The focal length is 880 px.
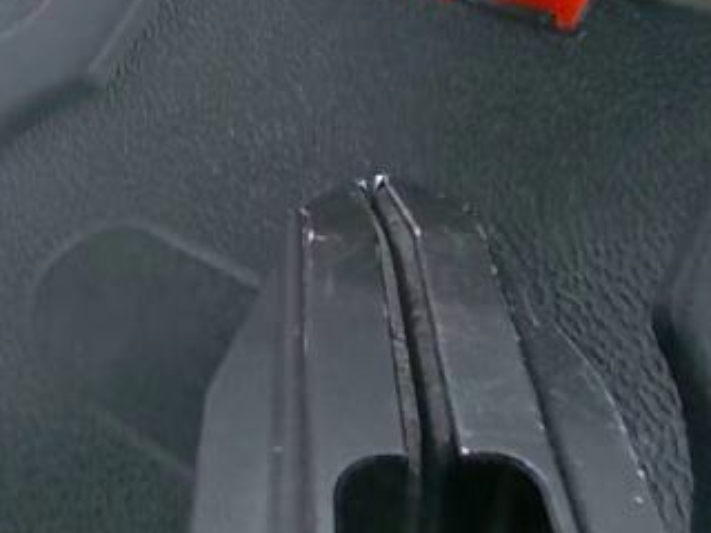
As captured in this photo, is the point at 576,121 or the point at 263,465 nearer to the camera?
the point at 263,465

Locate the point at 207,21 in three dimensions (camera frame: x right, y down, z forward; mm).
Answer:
(-21, -35, 121)

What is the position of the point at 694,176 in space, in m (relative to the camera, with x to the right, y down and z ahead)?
(0.039, -0.011, 0.103)

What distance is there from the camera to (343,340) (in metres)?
0.068

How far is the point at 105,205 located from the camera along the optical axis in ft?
0.372

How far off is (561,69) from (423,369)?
0.193ft

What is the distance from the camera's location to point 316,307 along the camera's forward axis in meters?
0.071

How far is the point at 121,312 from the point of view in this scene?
107 mm

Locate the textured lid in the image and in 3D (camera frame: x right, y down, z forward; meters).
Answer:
(34,116), at (-0.045, -0.021, 0.119)

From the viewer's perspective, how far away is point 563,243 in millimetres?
103

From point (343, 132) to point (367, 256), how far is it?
0.036 metres

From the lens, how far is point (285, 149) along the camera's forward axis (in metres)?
0.113

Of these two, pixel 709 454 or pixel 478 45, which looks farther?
pixel 478 45

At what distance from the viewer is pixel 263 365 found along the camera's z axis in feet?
0.223

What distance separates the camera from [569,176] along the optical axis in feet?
0.348

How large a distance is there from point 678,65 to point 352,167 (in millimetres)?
42

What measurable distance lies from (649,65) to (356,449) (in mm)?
70

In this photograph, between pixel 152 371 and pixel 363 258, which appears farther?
pixel 152 371
